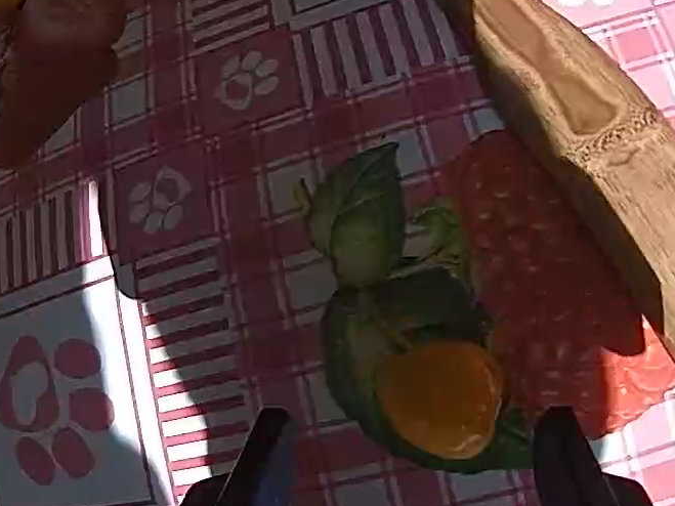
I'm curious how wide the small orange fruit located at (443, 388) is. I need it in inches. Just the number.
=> 1.1
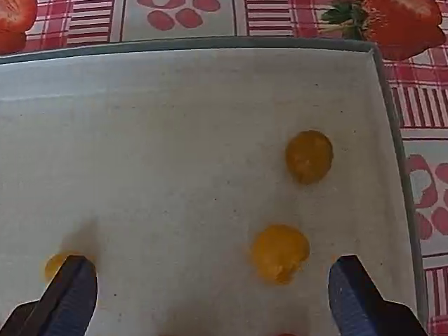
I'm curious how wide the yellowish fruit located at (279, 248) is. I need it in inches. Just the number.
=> 0.8
